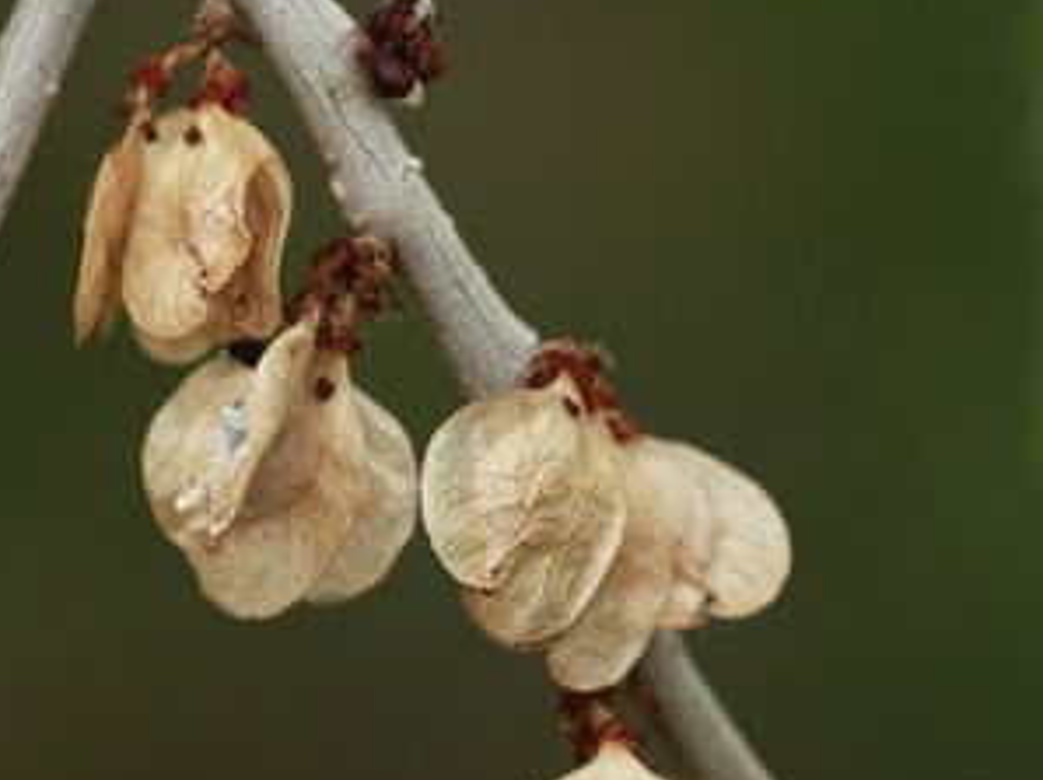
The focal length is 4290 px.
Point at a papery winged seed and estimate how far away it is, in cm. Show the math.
Position in the image: (260, 473)
Edges: (232, 613), (295, 327)
Span in the image = sqrt((295 - 232)^2 + (613 - 327)^2) = 293 px
Physical span: about 1.5 cm
Depth = focal length * physical span / span in the image = 4290 * 1.5 / 293 = 22.0 cm
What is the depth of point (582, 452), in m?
0.218
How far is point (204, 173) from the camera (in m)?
0.218
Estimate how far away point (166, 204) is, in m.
0.218
